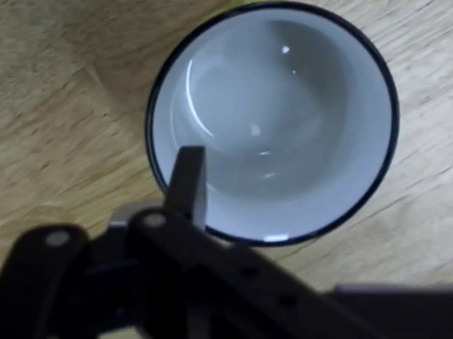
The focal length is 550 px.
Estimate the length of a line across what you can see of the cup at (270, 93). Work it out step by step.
Real size ≈ 9.1 cm
Edges: (178, 45), (391, 157)
Size in pixels = √((391 - 178)² + (157 - 45)²) = 241 px
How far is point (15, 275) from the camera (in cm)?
9.7
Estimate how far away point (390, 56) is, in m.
0.292
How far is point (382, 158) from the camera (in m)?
0.211
